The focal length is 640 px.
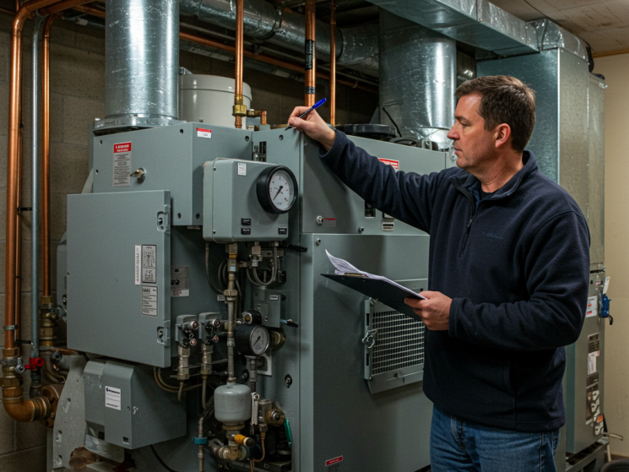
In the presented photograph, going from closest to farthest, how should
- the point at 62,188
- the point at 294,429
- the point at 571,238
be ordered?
the point at 571,238, the point at 294,429, the point at 62,188

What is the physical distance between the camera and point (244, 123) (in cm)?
228

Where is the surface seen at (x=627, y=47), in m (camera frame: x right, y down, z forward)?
(1.85, -1.11, 3.69)

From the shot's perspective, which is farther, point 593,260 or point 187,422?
point 593,260

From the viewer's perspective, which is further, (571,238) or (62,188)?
(62,188)

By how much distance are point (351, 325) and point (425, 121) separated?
1266mm

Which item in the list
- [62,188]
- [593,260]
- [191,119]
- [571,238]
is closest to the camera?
[571,238]

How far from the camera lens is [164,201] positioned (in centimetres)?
182

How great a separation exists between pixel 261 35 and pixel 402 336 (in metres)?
1.56

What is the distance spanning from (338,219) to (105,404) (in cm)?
89

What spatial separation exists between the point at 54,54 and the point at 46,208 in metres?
0.65

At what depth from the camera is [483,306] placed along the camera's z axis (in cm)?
152

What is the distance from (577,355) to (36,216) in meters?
2.56

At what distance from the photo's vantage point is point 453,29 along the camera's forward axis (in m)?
2.82

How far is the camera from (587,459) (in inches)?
125

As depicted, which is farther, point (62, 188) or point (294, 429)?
point (62, 188)

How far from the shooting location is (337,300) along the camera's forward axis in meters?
1.89

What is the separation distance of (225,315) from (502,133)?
959 millimetres

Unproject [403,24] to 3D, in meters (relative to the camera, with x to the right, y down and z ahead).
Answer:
(0.41, -0.97, 2.94)

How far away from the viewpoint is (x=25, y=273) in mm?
2662

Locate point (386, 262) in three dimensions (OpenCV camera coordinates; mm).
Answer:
(233, 85, 2075)

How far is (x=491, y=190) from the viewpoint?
1.68 meters

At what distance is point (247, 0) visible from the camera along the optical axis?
2.75 metres
